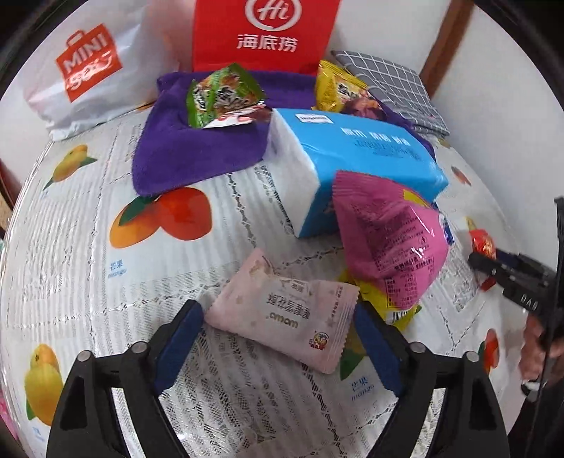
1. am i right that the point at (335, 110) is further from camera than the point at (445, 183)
Yep.
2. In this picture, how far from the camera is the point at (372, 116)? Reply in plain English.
The camera sees the point at (372, 116) at a depth of 9.8 inches.
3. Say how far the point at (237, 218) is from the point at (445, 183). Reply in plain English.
The distance separating the point at (237, 218) and the point at (445, 183) is roughly 7.5 inches.
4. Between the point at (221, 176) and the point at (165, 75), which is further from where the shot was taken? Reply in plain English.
Ranking the point at (165, 75) and the point at (221, 176) by depth, the farther comes out as the point at (165, 75).
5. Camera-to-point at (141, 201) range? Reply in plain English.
The camera sees the point at (141, 201) at a depth of 5.7 inches.
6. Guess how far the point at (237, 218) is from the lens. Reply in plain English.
From the viewpoint of this photo, the point at (237, 218) is 6.1 inches away.
